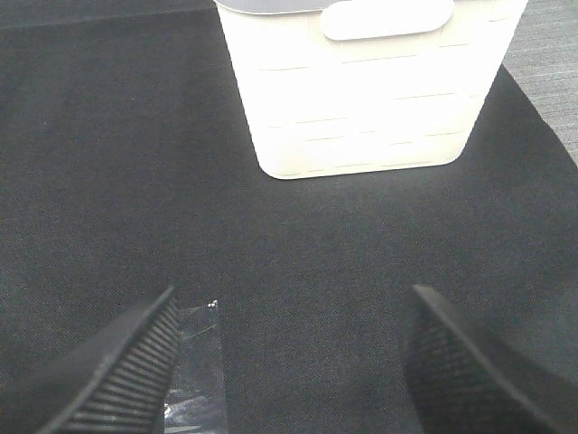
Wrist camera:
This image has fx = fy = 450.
Q1. So how far away from us is the white bin at (371, 90) in this picture? Answer in millimetres.
A1. 371

Q2. What depth does the camera see the point at (124, 410) at? Answer in millimetres.
A2. 88

Q3. Checking: how far is the point at (377, 37) from my camera right now? Answer in millimetres.
A3. 328

Q4. Checking: how far is the point at (105, 24) from my camera right now? Answer in millimetres.
A4. 661

Q5. Camera-to-point at (373, 96) range? Answer in millimetres.
A5. 376

Q6. Pick the farther one: the point at (482, 59) or the point at (387, 251).
A6. point at (387, 251)

Q7. Give me the depth of the point at (237, 132). Answer in millimetres.
A7. 511

